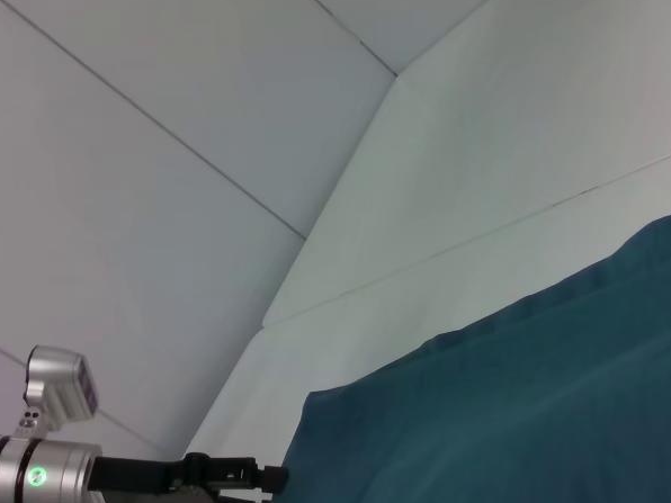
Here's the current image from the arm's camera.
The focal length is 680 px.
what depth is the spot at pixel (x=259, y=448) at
It's roughly 73.4 cm from the lens.
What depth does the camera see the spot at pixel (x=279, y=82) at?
It's roughly 119.4 cm from the lens.
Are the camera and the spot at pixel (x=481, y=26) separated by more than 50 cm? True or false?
True.
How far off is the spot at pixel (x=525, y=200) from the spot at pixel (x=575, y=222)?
I'd say 8.9 cm.
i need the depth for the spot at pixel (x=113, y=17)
It's roughly 106.8 cm from the lens.
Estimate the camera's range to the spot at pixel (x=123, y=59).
Depth: 106.5 cm.
